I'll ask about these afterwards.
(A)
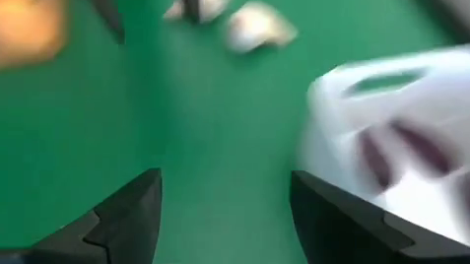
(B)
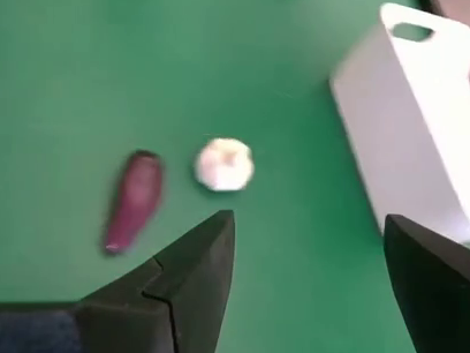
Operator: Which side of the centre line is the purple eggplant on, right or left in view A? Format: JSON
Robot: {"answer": "right"}
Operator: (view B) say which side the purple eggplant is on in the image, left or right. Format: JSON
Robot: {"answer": "left"}
